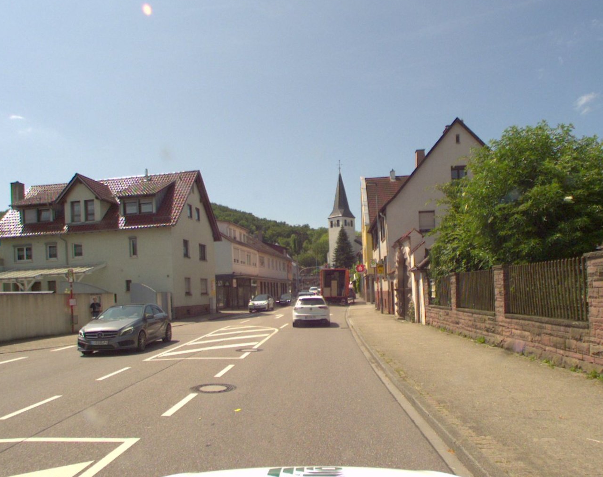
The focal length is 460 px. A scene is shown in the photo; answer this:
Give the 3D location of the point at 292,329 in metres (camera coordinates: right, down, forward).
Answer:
(-0.40, 3.92, 19.54)

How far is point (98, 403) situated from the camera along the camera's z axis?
6.35m

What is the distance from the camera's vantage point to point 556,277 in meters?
7.99

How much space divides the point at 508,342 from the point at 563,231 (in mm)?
2851

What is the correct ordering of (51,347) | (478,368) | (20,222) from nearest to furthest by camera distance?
(478,368), (51,347), (20,222)

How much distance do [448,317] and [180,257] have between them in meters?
24.4

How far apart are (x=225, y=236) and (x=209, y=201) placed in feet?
26.5

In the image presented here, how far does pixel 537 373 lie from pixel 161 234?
30.0 m

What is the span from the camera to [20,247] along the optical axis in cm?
3529

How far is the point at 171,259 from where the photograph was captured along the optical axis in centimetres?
3322

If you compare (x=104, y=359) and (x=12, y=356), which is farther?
(x=12, y=356)

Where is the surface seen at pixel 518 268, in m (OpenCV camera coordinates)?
(4.51, 0.65, 9.58)

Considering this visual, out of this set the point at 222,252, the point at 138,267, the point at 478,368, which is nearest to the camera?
the point at 478,368

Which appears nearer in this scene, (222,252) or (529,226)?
(529,226)

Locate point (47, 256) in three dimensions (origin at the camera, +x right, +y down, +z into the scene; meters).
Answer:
(-19.45, 1.45, 34.88)

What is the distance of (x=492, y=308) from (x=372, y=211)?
39.2 metres

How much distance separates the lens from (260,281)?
58224mm

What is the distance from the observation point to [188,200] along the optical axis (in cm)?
3704

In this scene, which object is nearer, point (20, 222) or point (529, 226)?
point (529, 226)

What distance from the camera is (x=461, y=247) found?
13.8 m

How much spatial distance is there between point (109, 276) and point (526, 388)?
3262 cm

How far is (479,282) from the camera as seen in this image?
1193 centimetres

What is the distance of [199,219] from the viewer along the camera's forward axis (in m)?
39.3
